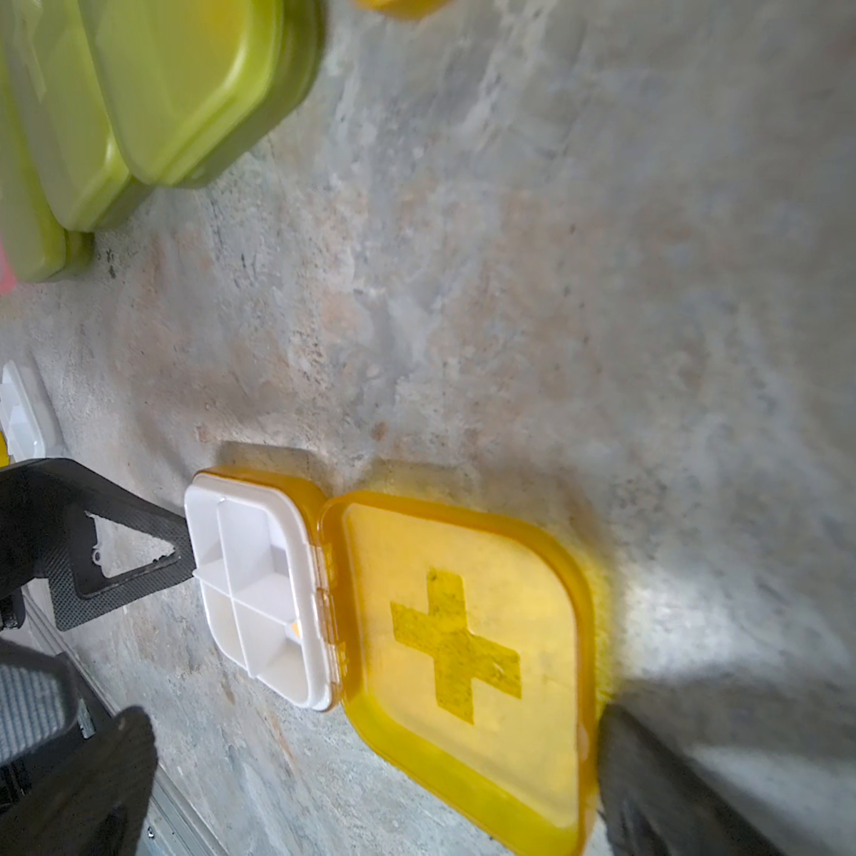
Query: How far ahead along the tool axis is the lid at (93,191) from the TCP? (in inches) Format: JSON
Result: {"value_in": 4.5}
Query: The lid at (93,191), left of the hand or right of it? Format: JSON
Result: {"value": "left"}
